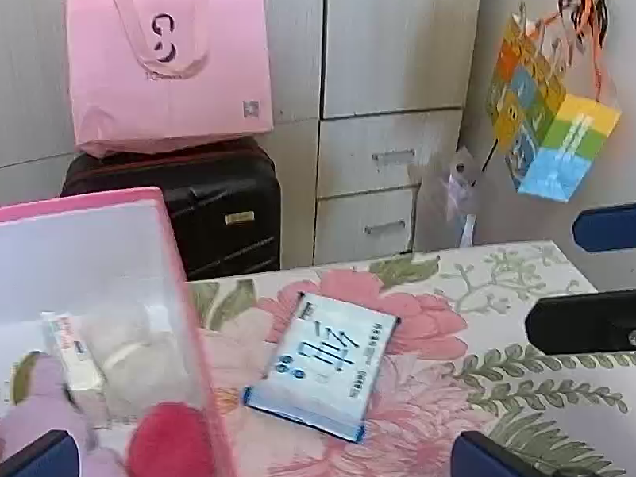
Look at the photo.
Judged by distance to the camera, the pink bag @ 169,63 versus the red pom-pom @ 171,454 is farther.
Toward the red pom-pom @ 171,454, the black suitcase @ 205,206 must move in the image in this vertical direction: down.
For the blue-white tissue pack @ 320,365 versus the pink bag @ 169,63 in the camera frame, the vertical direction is down.
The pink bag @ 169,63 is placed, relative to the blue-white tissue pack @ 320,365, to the left in this shot.
